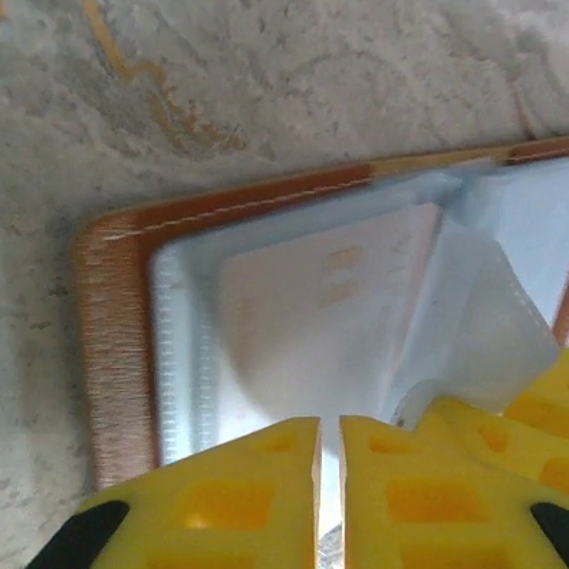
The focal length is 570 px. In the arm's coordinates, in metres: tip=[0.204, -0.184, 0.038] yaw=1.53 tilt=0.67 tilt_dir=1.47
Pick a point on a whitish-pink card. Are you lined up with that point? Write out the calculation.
Whitish-pink card: at (322, 299)
Spot straight below the gripper: (249, 366)
Gap right in the image: about 0.018 m
Gap up in the image: about 0.009 m
Image right, in the arm's axes = (cos(yaw), sin(yaw)) = (cos(1.53), sin(1.53)) = (0.041, 0.999)
Image up, in the arm's axes = (-sin(yaw), cos(yaw)) = (-0.999, 0.041)
Move = gap right * image right + gap up * image up = 0.018 * (0.041, 0.999) + 0.009 * (-0.999, 0.041) = (-0.008, 0.018) m
Goal = tip + move = (0.204, -0.184) + (-0.008, 0.018) = (0.196, -0.166) m
Length of the move = sqrt((-0.008)^2 + 0.018^2) = 0.01970 m
Lined up (within 0.02 m)? 0.01970 < 0.02, so yes
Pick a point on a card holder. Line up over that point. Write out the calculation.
Card holder: at (114, 321)
Spot straight below the gripper: (249, 366)
Gap right in the image: about -0.023 m
Gap up in the image: about 0.021 m
Image right, in the arm's axes = (cos(yaw), sin(yaw)) = (cos(1.53), sin(1.53)) = (0.041, 0.999)
Image up, in the arm's axes = (-sin(yaw), cos(yaw)) = (-0.999, 0.041)
Move = gap right * image right + gap up * image up = -0.023 * (0.041, 0.999) + 0.021 * (-0.999, 0.041) = (-0.022, -0.022) m
Goal = tip + move = (0.204, -0.184) + (-0.022, -0.022) = (0.182, -0.206) m
Length of the move = sqrt((-0.022)^2 + (-0.022)^2) = 0.031 m
Lined up already (within 0.02 m)? 0.031 >= 0.02, so no
